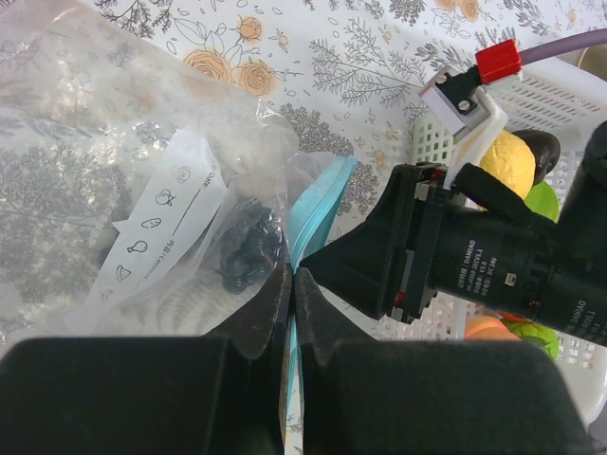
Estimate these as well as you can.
measured depth of the point at column 172, row 217 ... 280 mm
depth at the point at column 454, row 350 ... 33 mm
farther of the point at column 34, row 108 and the point at column 328, row 98 ... the point at column 328, row 98
the point at column 581, row 131 depth (from camera) ... 419 mm
